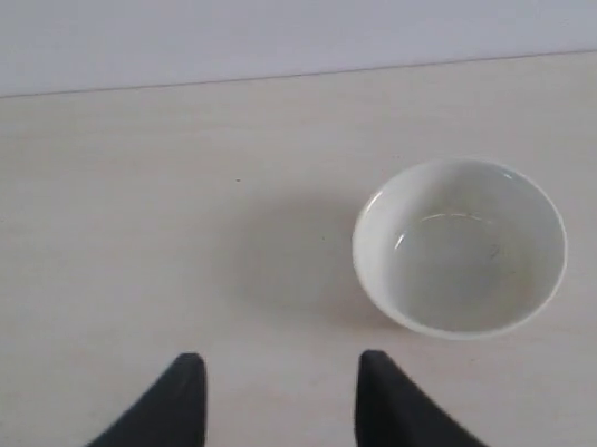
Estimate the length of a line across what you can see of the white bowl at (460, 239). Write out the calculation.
Physical size ≈ 12.6 cm
Edges: (353, 248), (566, 248)
Size in the image = 566 - 353 = 213 px
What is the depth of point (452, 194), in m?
0.387
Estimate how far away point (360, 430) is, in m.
0.112
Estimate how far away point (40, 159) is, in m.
0.564
